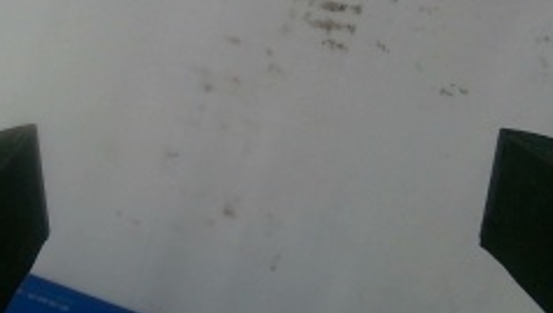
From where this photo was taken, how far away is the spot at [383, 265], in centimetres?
I'd say 31.7 centimetres.
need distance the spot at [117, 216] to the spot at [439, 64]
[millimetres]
That's roughly 213 millimetres.
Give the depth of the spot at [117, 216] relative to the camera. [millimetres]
I'd estimate 311 millimetres.
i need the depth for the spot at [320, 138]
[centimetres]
That's 30.6 centimetres.
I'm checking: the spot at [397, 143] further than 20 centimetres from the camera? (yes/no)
Yes.
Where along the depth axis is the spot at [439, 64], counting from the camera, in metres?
Its depth is about 0.301 metres.
